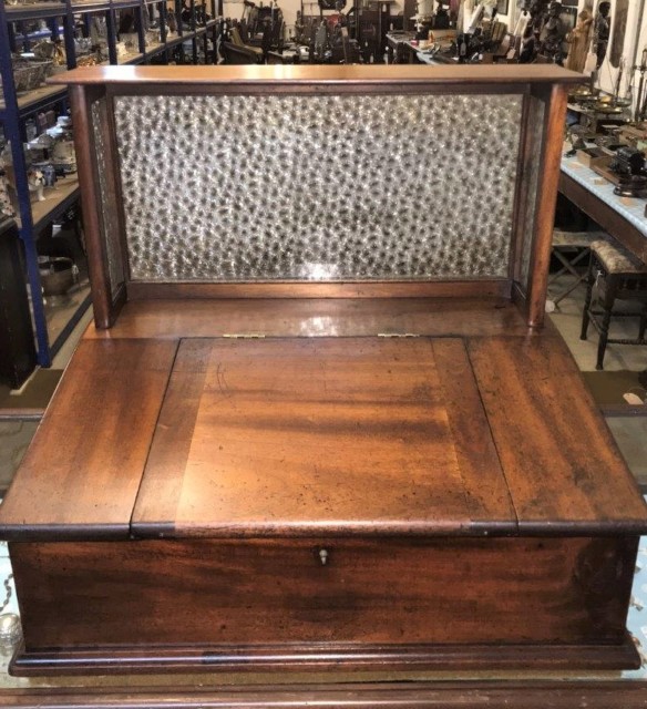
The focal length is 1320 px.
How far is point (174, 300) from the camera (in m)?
1.79
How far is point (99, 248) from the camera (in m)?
1.70
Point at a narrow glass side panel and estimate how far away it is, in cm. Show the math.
Position in the image: (106, 198)
Endpoints: (95, 101), (113, 298)
Size in the image = sqrt((113 - 95)^2 + (298 - 101)^2) = 198 px
Real size: about 25.9 cm
Depth = focal length * real size / size in the image = 1320 * 25.9 / 198 = 172.7 cm
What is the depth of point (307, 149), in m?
1.73
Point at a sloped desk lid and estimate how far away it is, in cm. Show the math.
Position in the image: (322, 441)
Endpoints: (153, 444), (489, 438)
Size in the image = sqrt((489 - 153)^2 + (444 - 438)^2) = 336 px
Real size: about 37.2 cm
Depth = focal length * real size / size in the image = 1320 * 37.2 / 336 = 146.1 cm
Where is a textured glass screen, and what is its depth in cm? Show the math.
Position in the image: (318, 185)
Endpoints: (122, 188), (514, 185)
Size in the image = sqrt((514 - 122)^2 + (188 - 185)^2) = 392 px
Real size: about 51.9 cm
Depth = focal length * real size / size in the image = 1320 * 51.9 / 392 = 174.8 cm
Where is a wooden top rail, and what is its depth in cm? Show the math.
Position in the image: (319, 78)
Endpoints: (49, 82), (581, 78)
Size in the image = sqrt((581 - 49)^2 + (82 - 78)^2) = 532 px
Real size: about 67.0 cm
Depth = focal length * real size / size in the image = 1320 * 67.0 / 532 = 166.2 cm
